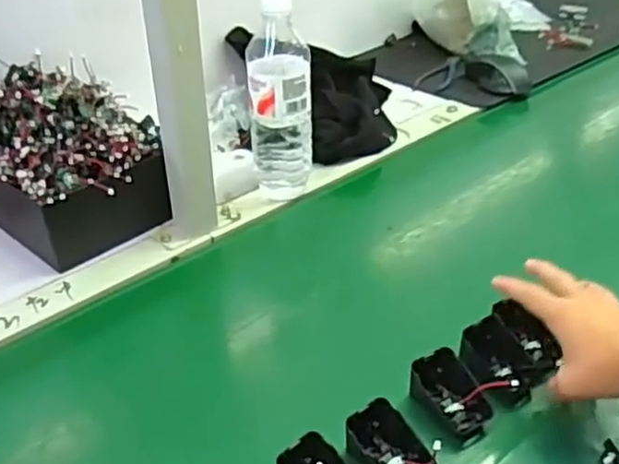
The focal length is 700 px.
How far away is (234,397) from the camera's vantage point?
0.948m

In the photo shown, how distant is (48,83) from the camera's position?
799mm

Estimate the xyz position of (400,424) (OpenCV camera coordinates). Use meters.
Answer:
(0.069, 0.148, 0.523)

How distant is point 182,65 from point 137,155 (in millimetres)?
123

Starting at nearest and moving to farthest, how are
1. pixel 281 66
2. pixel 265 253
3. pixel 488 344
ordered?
pixel 488 344 < pixel 281 66 < pixel 265 253

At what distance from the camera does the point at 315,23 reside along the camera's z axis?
1.176 metres

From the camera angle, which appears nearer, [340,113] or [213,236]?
[213,236]

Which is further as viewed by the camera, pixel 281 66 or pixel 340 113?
pixel 340 113

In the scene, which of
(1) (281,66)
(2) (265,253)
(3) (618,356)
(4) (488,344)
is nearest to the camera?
(3) (618,356)

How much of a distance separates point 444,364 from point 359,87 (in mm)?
547

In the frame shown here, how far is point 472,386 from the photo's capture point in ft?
1.844

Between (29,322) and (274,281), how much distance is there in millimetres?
336

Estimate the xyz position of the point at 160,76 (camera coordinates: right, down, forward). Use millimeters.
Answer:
(-145, -148, 689)

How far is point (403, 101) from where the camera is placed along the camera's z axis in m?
1.078

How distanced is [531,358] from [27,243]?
57.3 centimetres

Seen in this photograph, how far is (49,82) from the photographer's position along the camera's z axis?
0.799m

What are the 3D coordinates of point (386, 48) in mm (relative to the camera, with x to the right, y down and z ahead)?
(135, -324, 1306)

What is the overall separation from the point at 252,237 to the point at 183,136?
0.543 feet

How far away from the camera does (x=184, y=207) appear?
768 millimetres

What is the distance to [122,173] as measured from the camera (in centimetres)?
73.1

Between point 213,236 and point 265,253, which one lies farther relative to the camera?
point 265,253

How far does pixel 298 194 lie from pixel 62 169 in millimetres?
282

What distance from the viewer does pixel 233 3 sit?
3.412 feet
